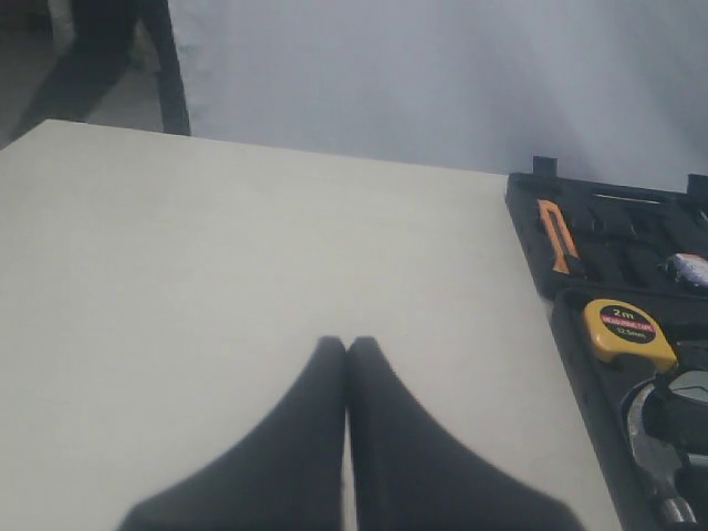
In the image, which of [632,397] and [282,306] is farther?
[282,306]

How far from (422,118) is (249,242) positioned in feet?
0.92

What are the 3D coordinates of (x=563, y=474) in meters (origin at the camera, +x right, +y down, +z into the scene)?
(0.130, 0.143, 0.338)

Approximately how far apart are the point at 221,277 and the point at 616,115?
0.45 meters

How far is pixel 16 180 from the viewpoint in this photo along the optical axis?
21.88 inches

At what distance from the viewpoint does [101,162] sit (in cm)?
58.4

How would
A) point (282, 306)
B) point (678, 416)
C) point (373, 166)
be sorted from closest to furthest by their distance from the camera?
point (678, 416) < point (282, 306) < point (373, 166)

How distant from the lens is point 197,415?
15.30 inches

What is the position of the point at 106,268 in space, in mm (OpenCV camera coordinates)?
(-213, 24, 476)

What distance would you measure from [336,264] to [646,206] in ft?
0.94

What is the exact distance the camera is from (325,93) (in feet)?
2.14

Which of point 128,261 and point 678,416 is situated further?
point 128,261

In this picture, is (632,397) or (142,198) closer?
(632,397)

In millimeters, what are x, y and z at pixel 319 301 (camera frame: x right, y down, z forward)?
(-27, 49, 442)

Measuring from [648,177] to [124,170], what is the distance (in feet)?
1.91

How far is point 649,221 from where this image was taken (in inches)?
18.82

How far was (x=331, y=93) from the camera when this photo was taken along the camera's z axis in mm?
652

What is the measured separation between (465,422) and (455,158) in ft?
1.26

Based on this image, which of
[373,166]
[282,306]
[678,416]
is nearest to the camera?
[678,416]

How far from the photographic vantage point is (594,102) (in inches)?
23.21

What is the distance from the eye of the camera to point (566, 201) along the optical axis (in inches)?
19.73

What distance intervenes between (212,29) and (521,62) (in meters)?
0.34

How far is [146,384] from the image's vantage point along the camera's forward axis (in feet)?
1.33
